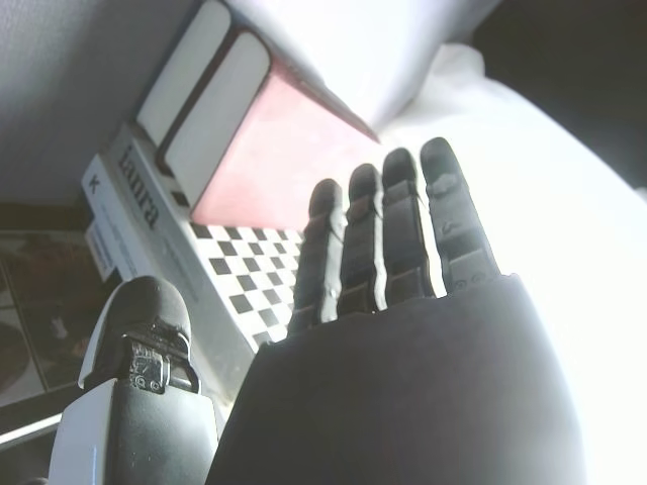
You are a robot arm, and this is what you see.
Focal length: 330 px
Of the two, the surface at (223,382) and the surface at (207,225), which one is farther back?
surface at (207,225)
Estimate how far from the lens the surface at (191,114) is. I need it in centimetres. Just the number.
21.7
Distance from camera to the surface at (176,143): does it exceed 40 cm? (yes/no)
no
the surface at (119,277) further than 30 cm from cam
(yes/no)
no
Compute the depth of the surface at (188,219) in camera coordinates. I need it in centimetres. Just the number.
21.9
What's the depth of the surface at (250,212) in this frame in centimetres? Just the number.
25.3
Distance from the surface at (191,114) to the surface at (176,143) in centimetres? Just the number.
2.2
